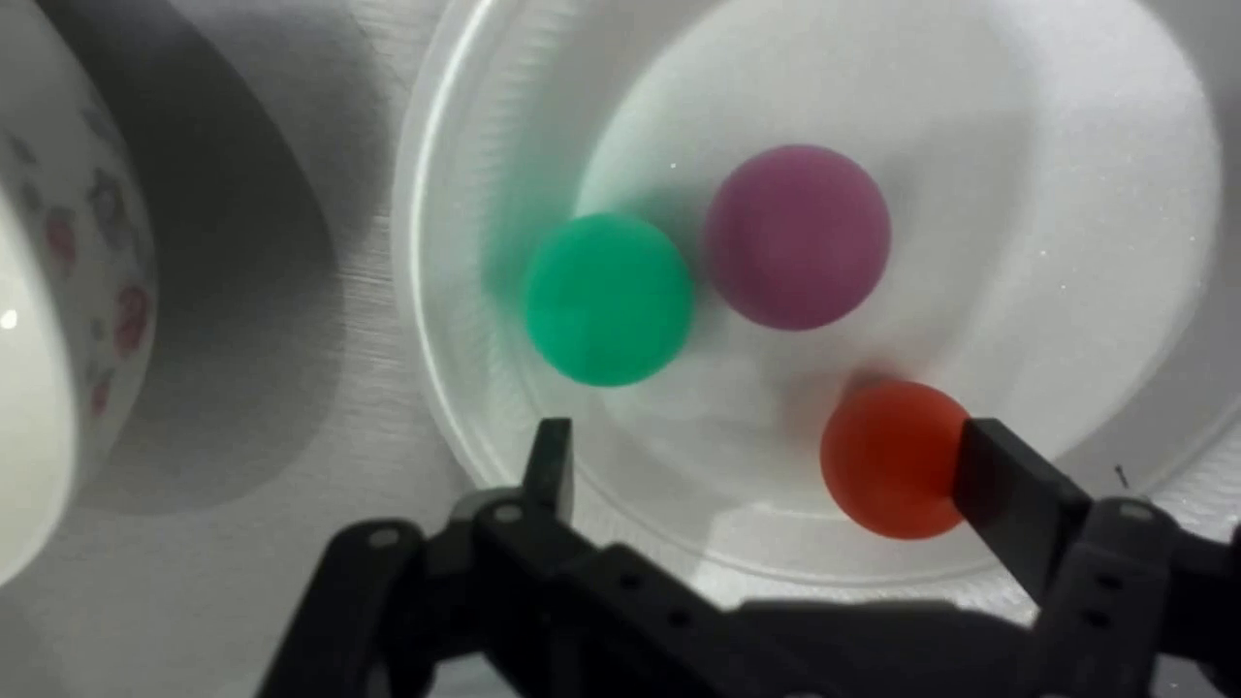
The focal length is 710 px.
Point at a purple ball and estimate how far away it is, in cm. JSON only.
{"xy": [799, 237], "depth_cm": 14.2}
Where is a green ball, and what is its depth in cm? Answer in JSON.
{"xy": [610, 299], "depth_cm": 16.0}
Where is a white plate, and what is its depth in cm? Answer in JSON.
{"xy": [1076, 185], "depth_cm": 17.3}
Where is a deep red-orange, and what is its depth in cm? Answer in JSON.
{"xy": [894, 460], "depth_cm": 16.8}
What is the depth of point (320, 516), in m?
0.243
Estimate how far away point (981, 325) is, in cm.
19.3
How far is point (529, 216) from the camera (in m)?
0.177
